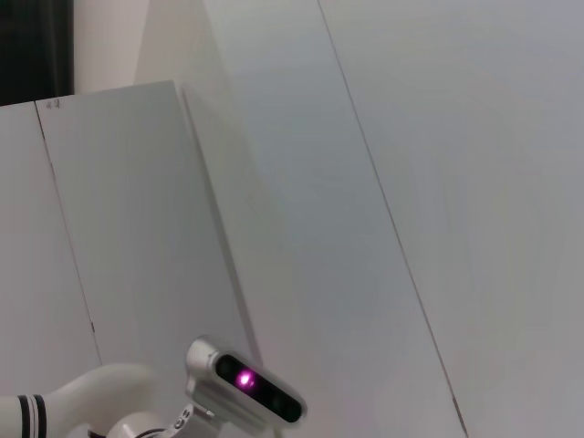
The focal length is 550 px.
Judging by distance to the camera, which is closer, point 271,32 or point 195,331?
point 271,32

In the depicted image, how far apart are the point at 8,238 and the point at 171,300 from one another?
1.385 feet

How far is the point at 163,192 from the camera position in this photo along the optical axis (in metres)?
1.49

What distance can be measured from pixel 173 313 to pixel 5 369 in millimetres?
410

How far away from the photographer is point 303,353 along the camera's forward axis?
1162mm

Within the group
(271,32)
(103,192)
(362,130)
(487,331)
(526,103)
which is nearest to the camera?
(526,103)

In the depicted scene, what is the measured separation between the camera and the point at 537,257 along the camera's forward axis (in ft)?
1.80

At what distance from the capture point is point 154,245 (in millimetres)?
1460

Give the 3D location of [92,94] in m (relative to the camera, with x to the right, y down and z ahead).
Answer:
(-0.547, -0.339, 1.484)

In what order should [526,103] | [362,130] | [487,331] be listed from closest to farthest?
1. [526,103]
2. [487,331]
3. [362,130]

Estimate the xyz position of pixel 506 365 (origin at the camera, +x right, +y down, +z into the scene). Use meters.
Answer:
(0.232, 0.160, 0.619)

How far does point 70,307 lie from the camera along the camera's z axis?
1.39 meters

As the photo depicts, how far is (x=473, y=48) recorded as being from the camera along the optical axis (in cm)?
56.0

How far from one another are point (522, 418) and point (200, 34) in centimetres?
108.5

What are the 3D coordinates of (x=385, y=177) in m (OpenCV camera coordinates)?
(0.117, -0.059, 0.735)

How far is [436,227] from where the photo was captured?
0.67 m

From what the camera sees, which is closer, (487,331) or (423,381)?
(487,331)

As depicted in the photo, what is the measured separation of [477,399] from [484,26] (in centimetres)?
42.8

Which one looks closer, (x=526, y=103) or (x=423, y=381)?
(x=526, y=103)

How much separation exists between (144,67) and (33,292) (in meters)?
0.86

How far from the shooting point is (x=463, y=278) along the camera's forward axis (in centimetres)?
64.8

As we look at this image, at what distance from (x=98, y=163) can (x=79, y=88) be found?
6.772ft

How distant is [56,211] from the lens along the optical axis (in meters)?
1.41
